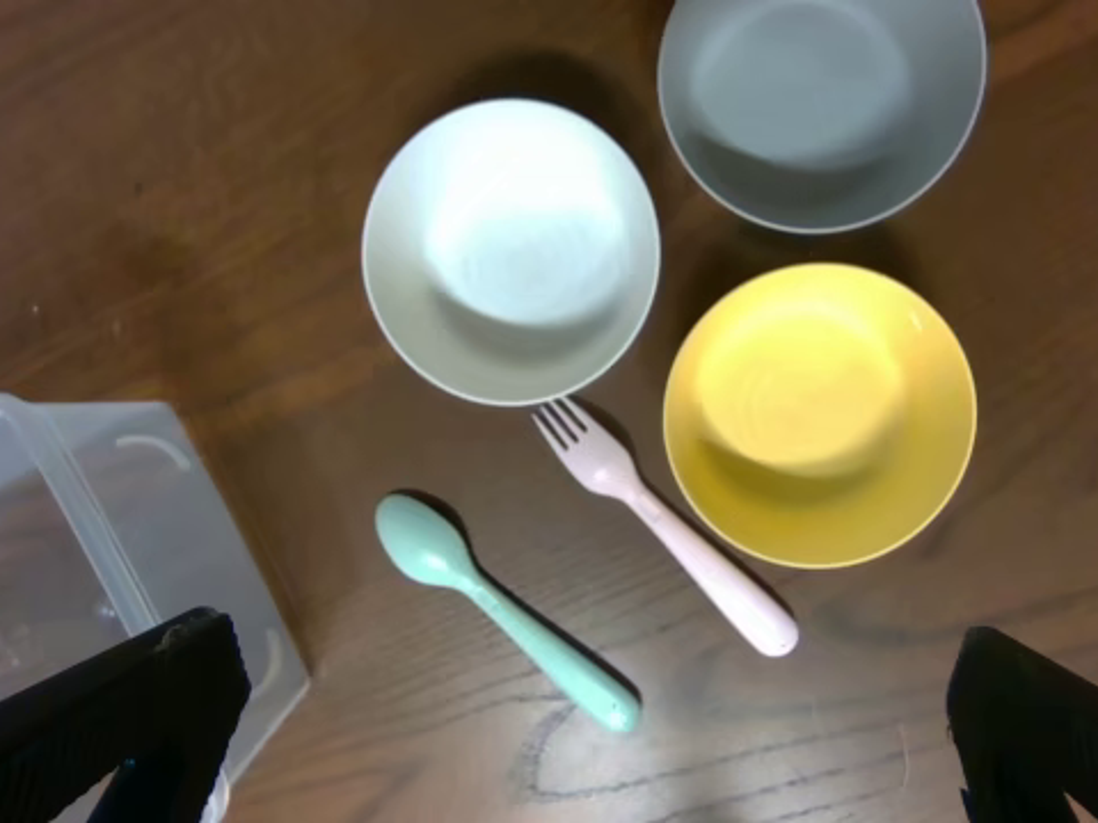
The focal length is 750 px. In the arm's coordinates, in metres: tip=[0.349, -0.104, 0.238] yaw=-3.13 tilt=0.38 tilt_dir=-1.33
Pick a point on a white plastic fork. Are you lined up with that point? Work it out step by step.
White plastic fork: at (589, 453)
Where the gripper would land: (638, 450)
Gap right in the picture: about -0.022 m
Gap up in the picture: about -0.001 m
Picture right, in the arm's axes = (cos(yaw), sin(yaw)) = (cos(-3.13), sin(-3.13)) = (-1.000, -0.012)
Picture up, in the arm's axes = (-sin(yaw), cos(yaw)) = (0.012, -1.000)
Move = gap right * picture right + gap up * picture up = -0.022 * (-1.000, -0.012) + (-0.001) * (0.012, -1.000) = (0.022, 0.001) m
Target = tip + move = (0.349, -0.104) + (0.022, 0.001) = (0.371, -0.103) m
Length of the move = sqrt(0.022^2 + 0.001^2) = 0.022 m
Lined up (within 0.02 m)? 0.022 >= 0.02, so no
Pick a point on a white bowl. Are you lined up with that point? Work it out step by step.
White bowl: at (513, 220)
Where the gripper would land: (638, 450)
Gap right in the picture: about -0.057 m
Gap up in the picture: about 0.105 m
Picture right, in the arm's axes = (cos(yaw), sin(yaw)) = (cos(-3.13), sin(-3.13)) = (-1.000, -0.012)
Picture up, in the arm's axes = (-sin(yaw), cos(yaw)) = (0.012, -1.000)
Move = gap right * picture right + gap up * picture up = -0.057 * (-1.000, -0.012) + 0.105 * (0.012, -1.000) = (0.058, -0.104) m
Target = tip + move = (0.349, -0.104) + (0.058, -0.104) = (0.407, -0.208) m
Length of the move = sqrt(0.058^2 + (-0.104)^2) = 0.119 m
Lined up (within 0.02 m)? 0.119 >= 0.02, so no
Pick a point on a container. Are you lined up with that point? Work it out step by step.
Container: at (51, 536)
Where the gripper would land: (638, 450)
Gap right in the picture: about -0.298 m
Gap up in the picture: about -0.049 m
Picture right, in the arm's axes = (cos(yaw), sin(yaw)) = (cos(-3.13), sin(-3.13)) = (-1.000, -0.012)
Picture up, in the arm's axes = (-sin(yaw), cos(yaw)) = (0.012, -1.000)
Move = gap right * picture right + gap up * picture up = -0.298 * (-1.000, -0.012) + (-0.049) * (0.012, -1.000) = (0.297, 0.053) m
Target = tip + move = (0.349, -0.104) + (0.297, 0.053) = (0.646, -0.051) m
Length of the move = sqrt(0.297^2 + 0.053^2) = 0.302 m
Lined up (within 0.02 m)? 0.302 >= 0.02, so no
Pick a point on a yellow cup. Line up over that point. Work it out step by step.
Yellow cup: at (817, 401)
Where the gripper would land: (638, 450)
Gap right in the picture: about 0.080 m
Gap up in the picture: about 0.023 m
Picture right, in the arm's axes = (cos(yaw), sin(yaw)) = (cos(-3.13), sin(-3.13)) = (-1.000, -0.012)
Picture up, in the arm's axes = (-sin(yaw), cos(yaw)) = (0.012, -1.000)
Move = gap right * picture right + gap up * picture up = 0.080 * (-1.000, -0.012) + 0.023 * (0.012, -1.000) = (-0.080, -0.024) m
Target = tip + move = (0.349, -0.104) + (-0.080, -0.024) = (0.269, -0.128) m
Length of the move = sqrt((-0.080)^2 + (-0.024)^2) = 0.084 m
Lined up to begin with (within 0.02 m)? 0.084 >= 0.02, so no
